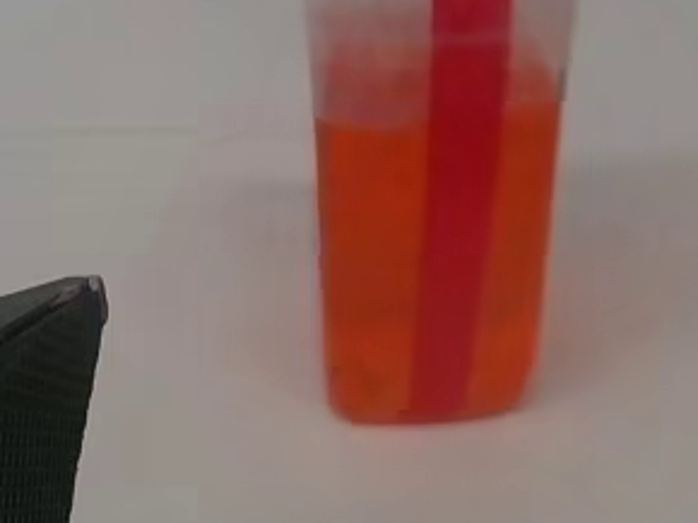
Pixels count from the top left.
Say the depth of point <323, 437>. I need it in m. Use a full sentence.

Along the camera's viewing axis, point <323, 437> is 0.187 m out.

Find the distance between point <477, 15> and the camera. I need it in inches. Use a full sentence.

In this image, the depth of point <477, 15> is roughly 5.9 in.

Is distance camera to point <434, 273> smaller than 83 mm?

No

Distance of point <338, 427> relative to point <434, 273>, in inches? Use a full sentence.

Between point <434, 273> and point <338, 427>, the distance is 1.5 in.

